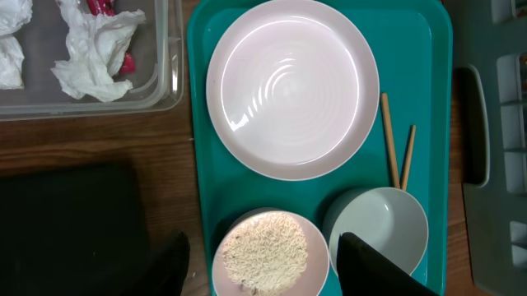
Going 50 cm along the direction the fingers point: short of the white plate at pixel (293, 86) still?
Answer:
no
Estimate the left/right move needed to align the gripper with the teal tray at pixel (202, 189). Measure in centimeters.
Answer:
About 6.5 cm to the left.
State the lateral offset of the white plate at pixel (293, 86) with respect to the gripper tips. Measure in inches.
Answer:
1.2 in to the right, roughly.
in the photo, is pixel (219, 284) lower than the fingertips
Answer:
Yes.
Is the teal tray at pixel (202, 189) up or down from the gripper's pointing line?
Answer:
It's down.
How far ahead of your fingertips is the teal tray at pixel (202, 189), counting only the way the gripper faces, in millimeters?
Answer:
163 mm forward.
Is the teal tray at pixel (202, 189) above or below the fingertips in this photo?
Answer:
In the photo, the teal tray at pixel (202, 189) is above the fingertips.
